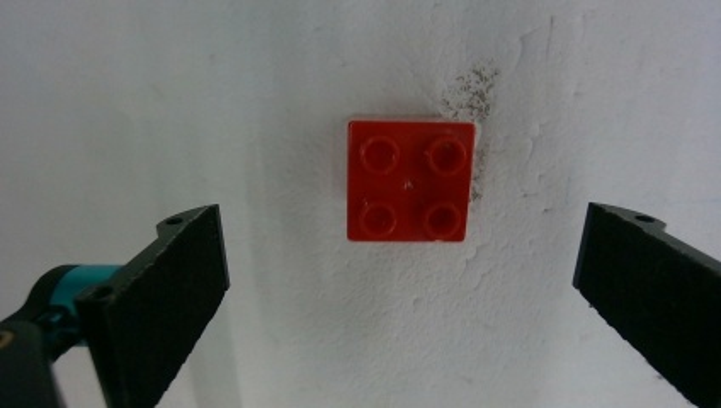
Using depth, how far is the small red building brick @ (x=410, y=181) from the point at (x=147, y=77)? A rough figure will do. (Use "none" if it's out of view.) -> Straight line: 10 centimetres.
